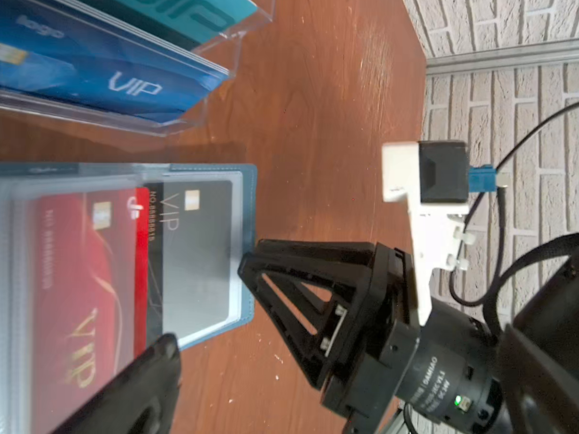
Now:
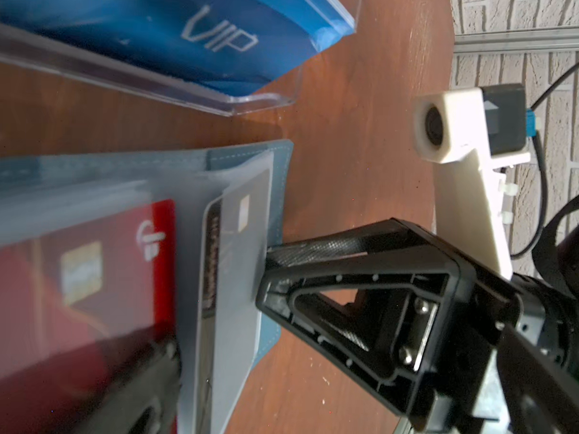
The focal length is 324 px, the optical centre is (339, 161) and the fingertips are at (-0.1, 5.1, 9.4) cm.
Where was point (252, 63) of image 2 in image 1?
[164, 100]
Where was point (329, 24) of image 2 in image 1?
[207, 74]
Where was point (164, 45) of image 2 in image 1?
[100, 94]
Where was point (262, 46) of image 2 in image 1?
[166, 90]
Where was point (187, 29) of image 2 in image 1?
[111, 84]
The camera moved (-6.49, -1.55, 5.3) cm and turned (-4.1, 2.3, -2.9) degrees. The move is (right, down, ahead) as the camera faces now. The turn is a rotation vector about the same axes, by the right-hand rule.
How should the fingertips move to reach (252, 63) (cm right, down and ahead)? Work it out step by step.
Same point in image 1: (164, 100)
Lens distortion: small
Without the rotation = (164, 100) rotated by (4.1, -2.3, 2.9) degrees = (148, 64)
Shift in x = 148 - 252 = -104 px
Pixels from centre = 148 - 339 = -191 px
Depth = (focal length * move right - pixels from centre * move ahead) / shift = (324 * (-6.49) - (-191) * 5.3) / (-104) = (-2102.76 - (-1012.3)) / (-104) = -1090.46 / (-104) = 10.5 cm
Right of the camera ≈ -2.8 cm
Down from the camera ≈ -3.0 cm
Offset = (right, down, depth) - fingertips = (-2.8, -3.0, 10.5) - (-0.1, 5.1, 9.4) = (-2.7, -8.1, 1.1) cm
Between the fingers? no
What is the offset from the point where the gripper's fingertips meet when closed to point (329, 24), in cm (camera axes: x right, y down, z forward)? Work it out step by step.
Same point in image 1: (207, 74)
Lens distortion: small
Without the rotation = (207, 74) rotated by (4.1, -2.3, 2.9) degrees = (194, 40)
Shift in x = 194 - 329 = -135 px
Pixels from centre = 194 - 339 = -145 px
Depth = (focal length * move right - pixels from centre * move ahead) / shift = (324 * (-6.49) - (-145) * 5.3) / (-135) = (-2102.76 - (-768.5)) / (-135) = -1334.26 / (-135) = 9.9 cm
Right of the camera ≈ -0.3 cm
Down from the camera ≈ -3.9 cm
Offset = (right, down, depth) - fingertips = (-0.3, -3.9, 9.9) - (-0.1, 5.1, 9.4) = (-0.2, -9.0, 0.5) cm
Between the fingers? no
